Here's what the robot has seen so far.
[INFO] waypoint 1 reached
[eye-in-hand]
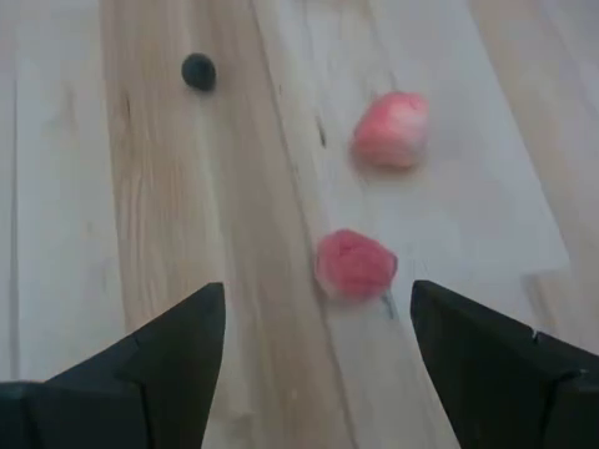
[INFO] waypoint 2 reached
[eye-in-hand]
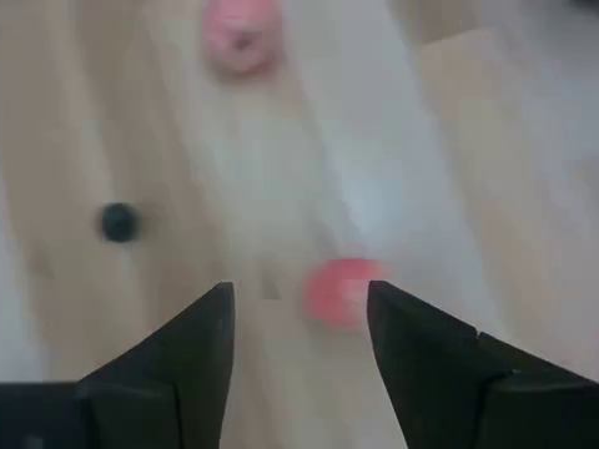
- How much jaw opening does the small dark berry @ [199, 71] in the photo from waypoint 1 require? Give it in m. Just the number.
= 0.015
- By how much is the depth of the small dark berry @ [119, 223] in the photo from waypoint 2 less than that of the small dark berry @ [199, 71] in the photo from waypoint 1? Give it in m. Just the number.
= 0.027
